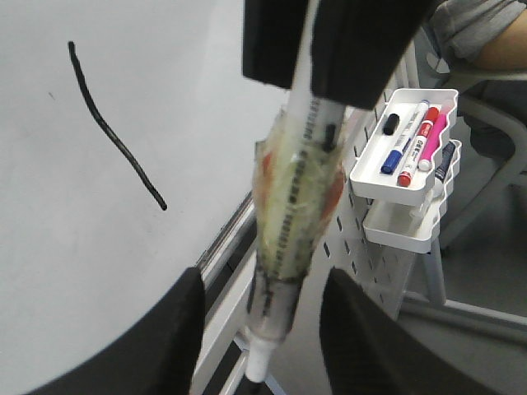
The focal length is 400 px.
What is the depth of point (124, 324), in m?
0.220
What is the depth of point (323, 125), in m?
0.086
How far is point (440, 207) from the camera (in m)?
0.531
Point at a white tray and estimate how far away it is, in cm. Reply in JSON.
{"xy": [372, 184], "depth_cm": 47.7}
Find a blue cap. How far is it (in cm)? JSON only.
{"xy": [390, 164], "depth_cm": 49.5}
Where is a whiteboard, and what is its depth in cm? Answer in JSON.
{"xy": [92, 253], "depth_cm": 20.1}
